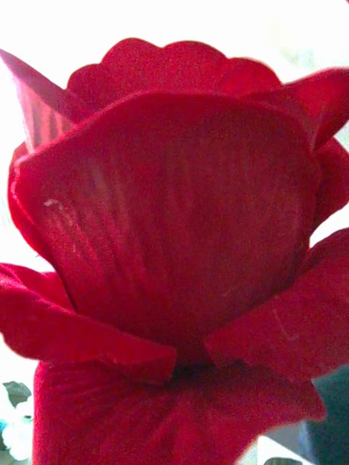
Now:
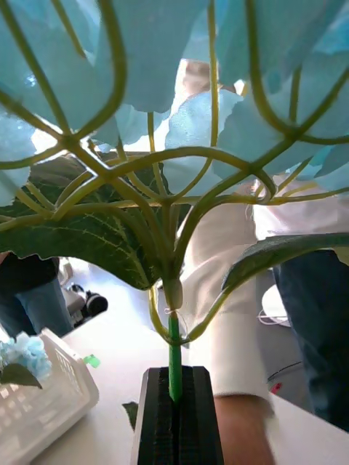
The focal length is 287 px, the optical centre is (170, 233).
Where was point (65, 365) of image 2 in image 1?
out of view
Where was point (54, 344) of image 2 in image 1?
out of view
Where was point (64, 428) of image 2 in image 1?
out of view
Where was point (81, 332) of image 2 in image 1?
out of view
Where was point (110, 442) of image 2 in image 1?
out of view
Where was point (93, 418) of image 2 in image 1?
out of view
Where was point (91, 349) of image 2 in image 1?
out of view
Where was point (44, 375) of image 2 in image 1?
out of view
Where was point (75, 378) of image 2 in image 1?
out of view
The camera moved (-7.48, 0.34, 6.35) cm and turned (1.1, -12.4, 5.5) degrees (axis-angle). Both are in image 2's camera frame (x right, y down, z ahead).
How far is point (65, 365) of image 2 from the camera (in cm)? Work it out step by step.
Match in image 1: out of view, so can't triangulate
Estimated depth ≈ 73.0 cm
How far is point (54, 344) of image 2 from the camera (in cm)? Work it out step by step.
Match in image 1: out of view, so can't triangulate
Estimated depth ≈ 74.1 cm
